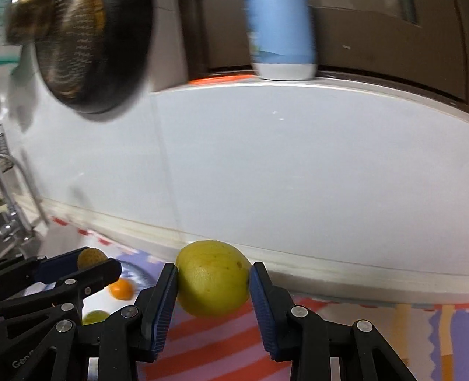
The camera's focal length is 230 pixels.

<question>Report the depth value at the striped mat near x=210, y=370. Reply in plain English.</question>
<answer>18.2 cm or so.</answer>
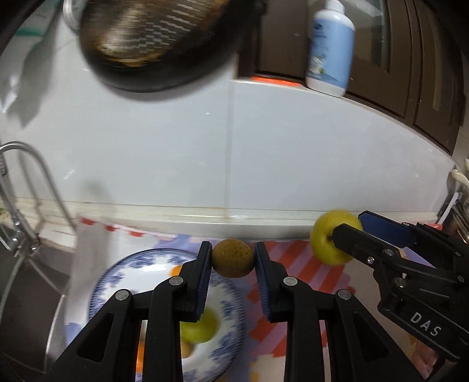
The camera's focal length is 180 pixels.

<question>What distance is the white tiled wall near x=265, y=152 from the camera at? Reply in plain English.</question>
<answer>Somewhere near 23.2 cm.</answer>
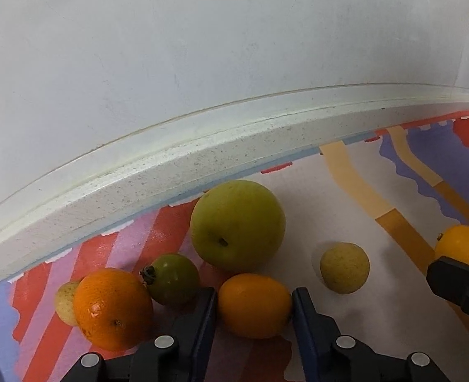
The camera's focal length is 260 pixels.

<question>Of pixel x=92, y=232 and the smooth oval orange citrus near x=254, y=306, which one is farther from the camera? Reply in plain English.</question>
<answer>Pixel x=92, y=232 is farther.</answer>
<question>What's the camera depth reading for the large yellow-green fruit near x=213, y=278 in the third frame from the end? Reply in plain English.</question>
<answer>Maybe 10.2 cm.</answer>
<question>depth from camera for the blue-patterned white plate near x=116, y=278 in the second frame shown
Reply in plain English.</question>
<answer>Roughly 20.7 cm.</answer>
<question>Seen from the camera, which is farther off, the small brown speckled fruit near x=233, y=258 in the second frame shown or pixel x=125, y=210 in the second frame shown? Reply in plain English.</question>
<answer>Pixel x=125, y=210 in the second frame shown lies farther out.</answer>
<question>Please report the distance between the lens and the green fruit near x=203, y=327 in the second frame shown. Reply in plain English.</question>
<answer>14.7 cm from the camera.</answer>
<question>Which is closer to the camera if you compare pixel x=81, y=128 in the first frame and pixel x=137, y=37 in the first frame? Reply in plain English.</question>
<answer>It looks like pixel x=137, y=37 in the first frame is nearer.</answer>
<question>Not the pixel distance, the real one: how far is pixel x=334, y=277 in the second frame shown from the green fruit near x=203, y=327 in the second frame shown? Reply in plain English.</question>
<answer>It's about 21.7 cm.</answer>
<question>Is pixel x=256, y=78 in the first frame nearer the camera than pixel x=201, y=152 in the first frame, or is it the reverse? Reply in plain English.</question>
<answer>I'd say pixel x=256, y=78 in the first frame.</answer>
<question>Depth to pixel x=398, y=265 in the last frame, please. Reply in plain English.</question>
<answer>It's about 12.8 cm away.</answer>
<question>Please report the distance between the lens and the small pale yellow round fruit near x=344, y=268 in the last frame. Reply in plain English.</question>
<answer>I'd estimate 11.2 cm.</answer>
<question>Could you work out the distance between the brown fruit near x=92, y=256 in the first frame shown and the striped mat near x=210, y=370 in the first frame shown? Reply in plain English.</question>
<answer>About 16.8 cm, straight-line.</answer>
